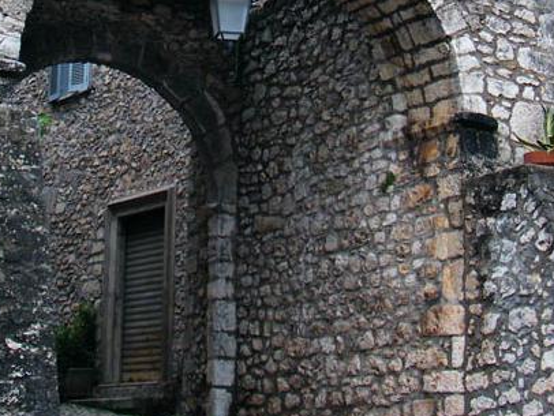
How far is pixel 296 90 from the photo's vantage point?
33.3ft

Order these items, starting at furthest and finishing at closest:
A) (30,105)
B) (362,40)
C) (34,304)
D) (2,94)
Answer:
(30,105) → (362,40) → (2,94) → (34,304)

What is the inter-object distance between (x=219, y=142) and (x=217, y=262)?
1.17 m

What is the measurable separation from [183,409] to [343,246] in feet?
8.95

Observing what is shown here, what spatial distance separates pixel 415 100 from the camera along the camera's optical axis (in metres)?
8.86

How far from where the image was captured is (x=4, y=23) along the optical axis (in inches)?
284

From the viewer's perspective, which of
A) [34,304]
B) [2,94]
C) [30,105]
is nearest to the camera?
[34,304]

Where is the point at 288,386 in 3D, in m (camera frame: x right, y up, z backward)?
(0.09, -1.51, -9.65)

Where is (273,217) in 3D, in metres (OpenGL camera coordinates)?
(-0.03, -0.09, -10.27)

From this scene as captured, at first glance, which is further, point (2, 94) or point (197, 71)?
point (197, 71)

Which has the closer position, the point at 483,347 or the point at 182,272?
the point at 483,347

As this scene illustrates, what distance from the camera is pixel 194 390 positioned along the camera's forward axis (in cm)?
1074

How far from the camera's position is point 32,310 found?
5.45 m

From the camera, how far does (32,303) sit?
548 cm

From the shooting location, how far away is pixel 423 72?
28.9 ft

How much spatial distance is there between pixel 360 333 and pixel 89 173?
21.1ft

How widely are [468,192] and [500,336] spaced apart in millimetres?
1112

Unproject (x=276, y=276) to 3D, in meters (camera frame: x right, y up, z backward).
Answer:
(-0.01, -0.60, -10.10)

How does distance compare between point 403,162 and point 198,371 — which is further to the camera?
point 198,371

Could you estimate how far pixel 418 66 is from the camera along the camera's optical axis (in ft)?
29.0

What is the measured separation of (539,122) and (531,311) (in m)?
1.85

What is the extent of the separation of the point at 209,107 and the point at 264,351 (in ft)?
7.98

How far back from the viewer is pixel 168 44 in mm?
10717
